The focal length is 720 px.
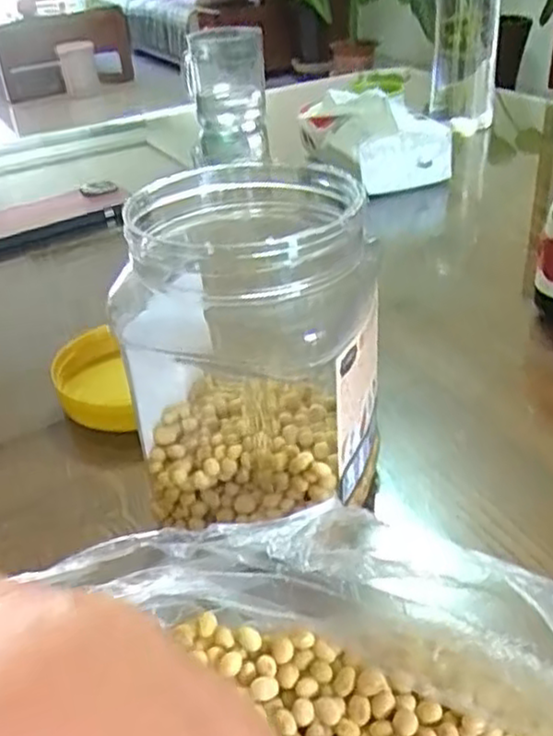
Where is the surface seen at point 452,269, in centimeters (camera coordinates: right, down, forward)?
(22.0, -12.3, 91.3)

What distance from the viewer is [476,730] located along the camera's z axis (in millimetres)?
217

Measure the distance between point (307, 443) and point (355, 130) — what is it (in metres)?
0.457

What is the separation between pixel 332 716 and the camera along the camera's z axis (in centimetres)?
21.9

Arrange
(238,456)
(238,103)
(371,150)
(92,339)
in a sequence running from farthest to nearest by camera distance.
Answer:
(238,103)
(371,150)
(92,339)
(238,456)

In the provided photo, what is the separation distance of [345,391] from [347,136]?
47.4 cm

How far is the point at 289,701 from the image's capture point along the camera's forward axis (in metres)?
0.224

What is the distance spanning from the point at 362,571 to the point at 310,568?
17 millimetres

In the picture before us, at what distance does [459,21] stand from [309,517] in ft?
2.072

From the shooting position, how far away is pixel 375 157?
625 millimetres

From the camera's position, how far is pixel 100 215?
650 millimetres

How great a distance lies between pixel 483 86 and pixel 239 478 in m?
0.655

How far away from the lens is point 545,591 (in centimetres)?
20.3

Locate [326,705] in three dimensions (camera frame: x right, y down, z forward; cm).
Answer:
(1.6, 10.5, 22.1)

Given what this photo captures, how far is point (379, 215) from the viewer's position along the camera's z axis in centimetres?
65.6

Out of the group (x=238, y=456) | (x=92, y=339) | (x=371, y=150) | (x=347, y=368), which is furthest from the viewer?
(x=371, y=150)

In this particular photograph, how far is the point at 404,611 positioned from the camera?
0.231 meters

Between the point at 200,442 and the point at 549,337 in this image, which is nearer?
the point at 200,442

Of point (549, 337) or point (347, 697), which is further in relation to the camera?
point (549, 337)

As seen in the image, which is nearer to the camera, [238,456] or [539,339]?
[238,456]

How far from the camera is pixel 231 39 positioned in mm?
812

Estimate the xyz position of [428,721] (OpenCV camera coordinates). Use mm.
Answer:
(48, 111, 223)

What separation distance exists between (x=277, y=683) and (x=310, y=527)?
0.051 m
